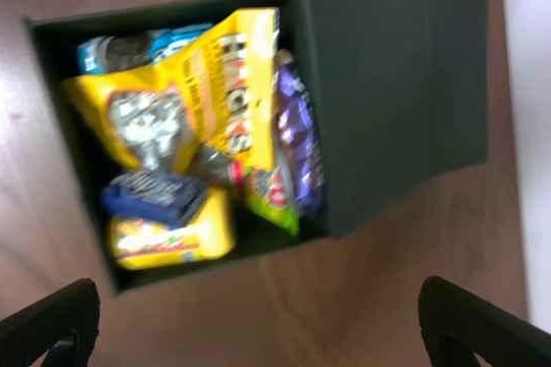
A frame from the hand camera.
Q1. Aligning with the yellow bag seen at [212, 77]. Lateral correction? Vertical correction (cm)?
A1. 3 cm left / 4 cm up

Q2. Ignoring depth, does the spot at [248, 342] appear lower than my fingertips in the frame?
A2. yes

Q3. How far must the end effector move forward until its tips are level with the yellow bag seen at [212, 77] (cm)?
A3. 17 cm

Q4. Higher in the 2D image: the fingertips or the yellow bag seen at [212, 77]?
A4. the yellow bag seen at [212, 77]

